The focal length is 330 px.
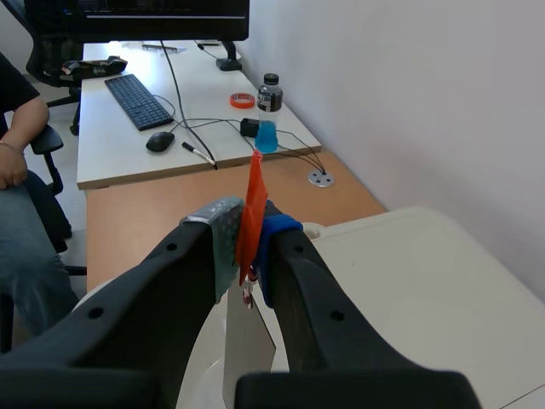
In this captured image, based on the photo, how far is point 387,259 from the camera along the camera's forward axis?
461 millimetres

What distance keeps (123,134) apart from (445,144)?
89.2cm

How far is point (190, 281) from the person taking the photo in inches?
3.62

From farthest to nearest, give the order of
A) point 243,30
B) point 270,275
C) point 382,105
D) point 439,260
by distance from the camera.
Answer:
point 243,30 → point 382,105 → point 439,260 → point 270,275

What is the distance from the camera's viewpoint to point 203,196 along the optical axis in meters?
0.853

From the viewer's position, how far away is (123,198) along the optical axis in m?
0.821

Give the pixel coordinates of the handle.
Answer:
(254, 205)

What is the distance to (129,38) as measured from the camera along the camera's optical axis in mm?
1133

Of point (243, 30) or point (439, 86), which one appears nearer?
point (439, 86)

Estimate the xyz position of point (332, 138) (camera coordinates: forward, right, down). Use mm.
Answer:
(1057, 175, -203)

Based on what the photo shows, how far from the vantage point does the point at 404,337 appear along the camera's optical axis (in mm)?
376

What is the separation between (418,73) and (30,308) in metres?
1.195

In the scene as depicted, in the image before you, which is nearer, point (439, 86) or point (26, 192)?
point (439, 86)

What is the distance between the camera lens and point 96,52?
1.506 metres

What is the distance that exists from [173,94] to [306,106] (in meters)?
0.505

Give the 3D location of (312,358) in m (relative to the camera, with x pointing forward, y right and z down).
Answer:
(0.064, 0.007, 0.030)

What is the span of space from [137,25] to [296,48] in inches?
21.47

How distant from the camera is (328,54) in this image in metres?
0.980
